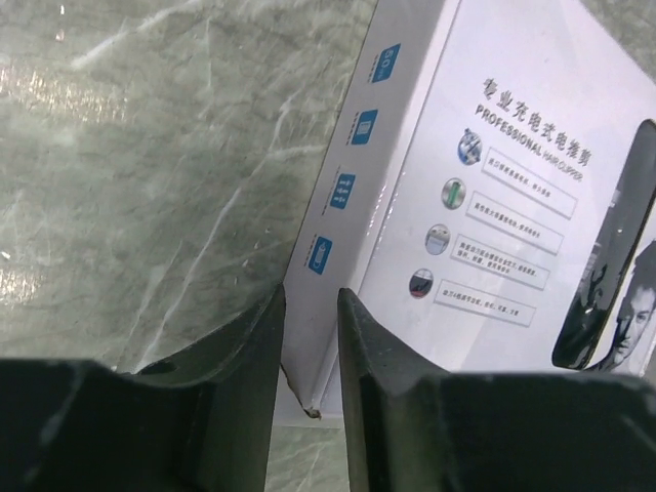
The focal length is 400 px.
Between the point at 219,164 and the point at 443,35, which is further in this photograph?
the point at 219,164

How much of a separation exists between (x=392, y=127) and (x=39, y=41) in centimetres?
13.3

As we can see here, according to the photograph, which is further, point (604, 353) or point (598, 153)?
point (604, 353)

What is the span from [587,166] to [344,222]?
137 millimetres

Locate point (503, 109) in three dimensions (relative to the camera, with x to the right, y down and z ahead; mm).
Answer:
(76, -60, 171)

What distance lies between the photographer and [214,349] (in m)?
0.088

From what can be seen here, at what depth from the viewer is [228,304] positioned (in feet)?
0.650

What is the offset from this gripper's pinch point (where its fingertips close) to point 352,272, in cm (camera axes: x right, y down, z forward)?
(1.6, -0.9, 0.6)

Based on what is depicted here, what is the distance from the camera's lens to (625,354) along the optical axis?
0.270 meters

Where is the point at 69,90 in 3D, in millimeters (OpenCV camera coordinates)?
(-98, -60, 151)

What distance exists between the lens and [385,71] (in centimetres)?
17.2

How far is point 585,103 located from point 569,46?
1.17 inches

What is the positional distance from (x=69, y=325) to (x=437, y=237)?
0.160 meters

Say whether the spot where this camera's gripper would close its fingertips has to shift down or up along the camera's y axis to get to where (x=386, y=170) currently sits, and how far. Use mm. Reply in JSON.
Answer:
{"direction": "up", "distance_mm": 47}

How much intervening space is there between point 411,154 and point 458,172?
2.6cm

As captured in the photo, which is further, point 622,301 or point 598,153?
point 622,301

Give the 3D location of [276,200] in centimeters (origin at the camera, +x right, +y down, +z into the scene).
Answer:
(-2.5, -2.4, 19.8)

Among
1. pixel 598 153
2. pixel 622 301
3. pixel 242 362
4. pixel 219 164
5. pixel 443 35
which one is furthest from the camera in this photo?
pixel 622 301

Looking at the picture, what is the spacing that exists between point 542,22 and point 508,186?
0.231 ft

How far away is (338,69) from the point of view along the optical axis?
0.198m

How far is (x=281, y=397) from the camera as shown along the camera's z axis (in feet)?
0.732

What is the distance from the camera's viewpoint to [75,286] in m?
0.166

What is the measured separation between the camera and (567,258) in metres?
0.215

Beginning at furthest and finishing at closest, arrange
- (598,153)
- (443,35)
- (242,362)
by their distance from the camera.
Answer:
(598,153) > (443,35) > (242,362)

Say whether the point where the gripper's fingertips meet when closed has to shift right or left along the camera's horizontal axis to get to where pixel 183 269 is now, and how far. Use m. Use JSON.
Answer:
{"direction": "left", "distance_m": 0.060}

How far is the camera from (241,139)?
0.603ft

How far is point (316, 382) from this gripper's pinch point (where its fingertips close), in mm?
37
